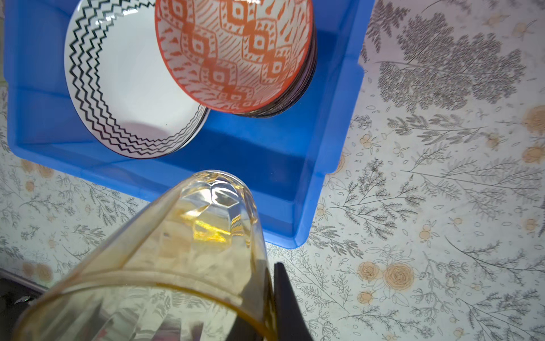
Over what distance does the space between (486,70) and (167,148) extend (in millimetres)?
399

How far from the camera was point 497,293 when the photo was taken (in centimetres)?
25.3

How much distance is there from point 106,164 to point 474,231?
0.48 metres

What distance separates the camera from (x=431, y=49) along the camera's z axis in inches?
9.14

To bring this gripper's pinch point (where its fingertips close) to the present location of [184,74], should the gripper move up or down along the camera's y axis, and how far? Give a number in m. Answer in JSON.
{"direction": "up", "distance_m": 0.121}

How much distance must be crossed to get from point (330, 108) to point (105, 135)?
0.959ft

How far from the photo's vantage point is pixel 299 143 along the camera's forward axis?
264 mm

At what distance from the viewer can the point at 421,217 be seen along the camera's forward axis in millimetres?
257

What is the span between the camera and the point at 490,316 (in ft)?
0.85

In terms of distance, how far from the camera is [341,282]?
0.935 feet

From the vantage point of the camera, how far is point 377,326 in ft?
0.93

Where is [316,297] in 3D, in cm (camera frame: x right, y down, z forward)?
(7.3, 18.9, 29.4)

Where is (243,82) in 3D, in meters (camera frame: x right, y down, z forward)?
(-0.025, -0.076, 0.187)

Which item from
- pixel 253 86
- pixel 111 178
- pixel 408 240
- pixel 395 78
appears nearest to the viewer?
pixel 253 86

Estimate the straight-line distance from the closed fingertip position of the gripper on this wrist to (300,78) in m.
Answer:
0.14

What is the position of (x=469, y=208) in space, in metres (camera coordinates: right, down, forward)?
(0.257, 0.051, 0.246)

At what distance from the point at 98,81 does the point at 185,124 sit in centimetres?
14.1

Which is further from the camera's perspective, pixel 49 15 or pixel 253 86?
pixel 49 15

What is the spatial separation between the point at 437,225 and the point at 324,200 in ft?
0.49

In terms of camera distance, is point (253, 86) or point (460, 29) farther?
point (460, 29)

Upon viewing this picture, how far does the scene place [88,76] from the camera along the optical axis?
26.3 centimetres

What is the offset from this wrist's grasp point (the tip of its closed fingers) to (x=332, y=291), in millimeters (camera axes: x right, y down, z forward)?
(96, 127, 195)

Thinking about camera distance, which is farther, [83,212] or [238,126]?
[83,212]

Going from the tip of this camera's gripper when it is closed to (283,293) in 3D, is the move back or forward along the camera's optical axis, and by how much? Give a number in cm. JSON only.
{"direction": "back", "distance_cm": 2.2}

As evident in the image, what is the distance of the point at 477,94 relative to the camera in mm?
230

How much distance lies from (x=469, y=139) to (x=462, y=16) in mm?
135

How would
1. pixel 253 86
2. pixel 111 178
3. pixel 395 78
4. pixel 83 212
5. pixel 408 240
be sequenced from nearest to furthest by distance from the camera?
1. pixel 253 86
2. pixel 111 178
3. pixel 395 78
4. pixel 408 240
5. pixel 83 212
